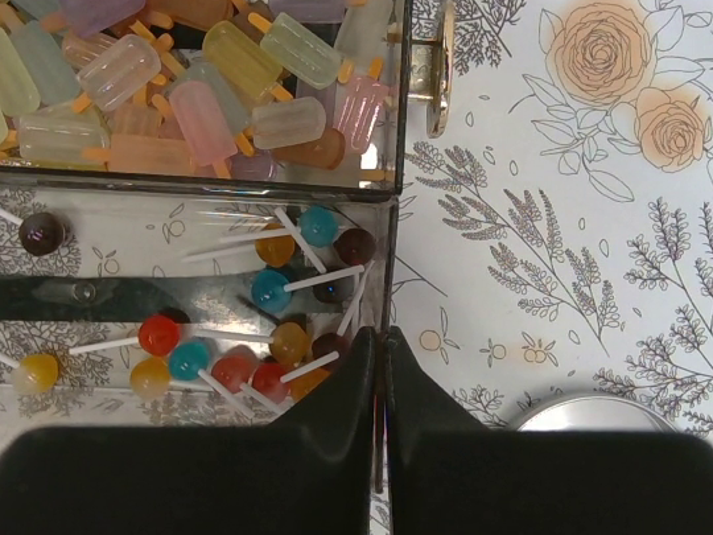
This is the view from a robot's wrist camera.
The axial distance from the jaws to the lid at (601,411) is 10mm.
Relative to the end effector, the lid at (601,411) falls on the right.
